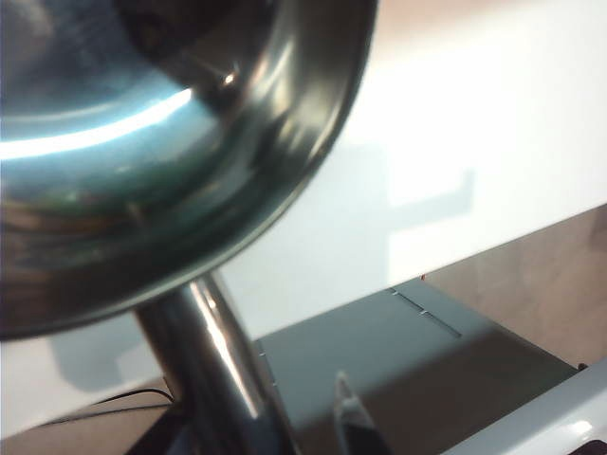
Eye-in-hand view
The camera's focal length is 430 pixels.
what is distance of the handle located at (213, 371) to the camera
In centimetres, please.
8.8
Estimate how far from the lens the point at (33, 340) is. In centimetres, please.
12.6
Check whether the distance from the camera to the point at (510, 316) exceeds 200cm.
No.
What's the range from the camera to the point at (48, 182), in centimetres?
10.4
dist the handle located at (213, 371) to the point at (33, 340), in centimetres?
7.2
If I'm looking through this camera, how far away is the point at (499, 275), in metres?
1.307
